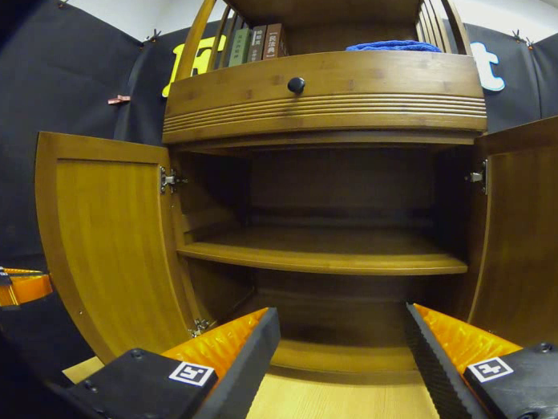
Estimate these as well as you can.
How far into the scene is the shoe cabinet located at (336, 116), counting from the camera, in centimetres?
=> about 31.3cm
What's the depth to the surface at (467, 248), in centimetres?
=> about 31.1cm
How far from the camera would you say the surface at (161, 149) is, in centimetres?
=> about 42.1cm
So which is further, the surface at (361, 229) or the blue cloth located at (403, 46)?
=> the surface at (361, 229)
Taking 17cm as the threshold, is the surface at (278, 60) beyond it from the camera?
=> yes
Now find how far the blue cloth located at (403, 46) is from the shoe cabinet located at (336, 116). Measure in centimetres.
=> about 22.7cm
